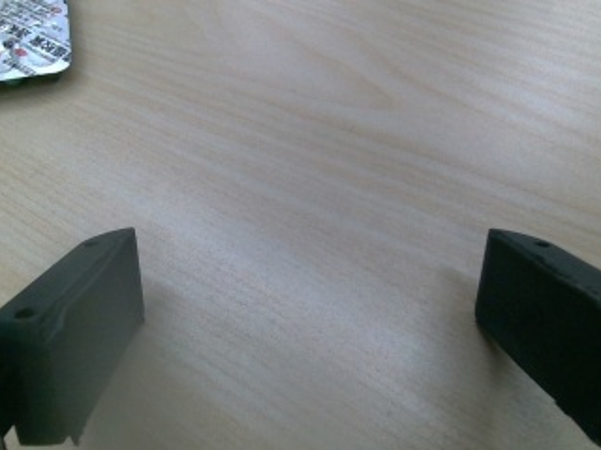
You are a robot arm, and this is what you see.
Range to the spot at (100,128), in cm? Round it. Looks like 12 cm.
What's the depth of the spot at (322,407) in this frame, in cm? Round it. Maybe 9 cm.
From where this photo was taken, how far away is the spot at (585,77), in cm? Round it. Depth: 15 cm.
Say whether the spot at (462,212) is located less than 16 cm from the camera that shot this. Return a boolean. True
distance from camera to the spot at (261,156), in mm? The spot at (261,156) sits about 123 mm away.
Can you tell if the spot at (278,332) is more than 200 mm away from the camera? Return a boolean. False
